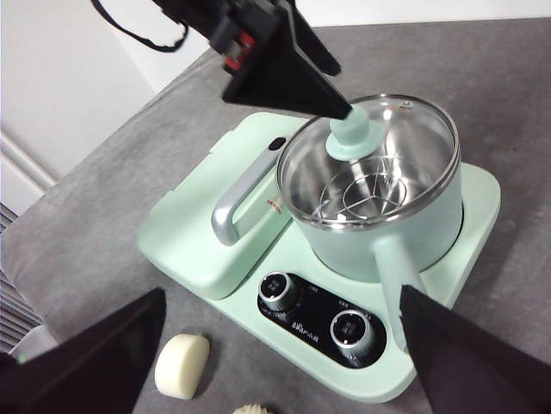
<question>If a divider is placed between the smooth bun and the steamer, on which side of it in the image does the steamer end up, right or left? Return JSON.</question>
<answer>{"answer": "right"}</answer>
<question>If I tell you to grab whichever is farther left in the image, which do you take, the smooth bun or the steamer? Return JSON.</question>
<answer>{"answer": "the smooth bun"}</answer>
